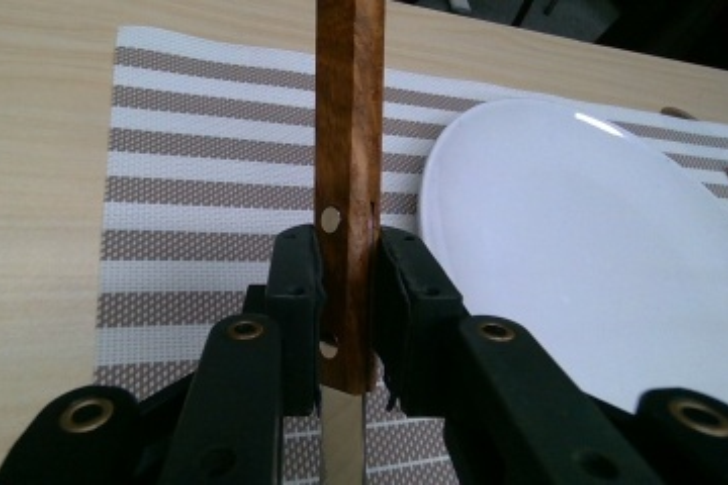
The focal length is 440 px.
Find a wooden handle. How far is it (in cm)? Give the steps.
Location: (348, 27)
Opposite edges: (316, 197), (379, 197)
Size in pixels = 379 − 316 = 63 px
Actual size ≈ 1.3 cm
Distance from the camera = focal length × actual size / size in pixels = 440 × 1.3 / 63 = 9.1 cm
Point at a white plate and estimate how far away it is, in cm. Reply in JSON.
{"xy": [581, 241], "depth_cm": 20.6}
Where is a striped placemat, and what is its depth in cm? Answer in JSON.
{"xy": [209, 164], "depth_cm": 17.2}
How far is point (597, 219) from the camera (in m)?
0.22
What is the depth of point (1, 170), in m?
0.15
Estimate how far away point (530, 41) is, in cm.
30.3
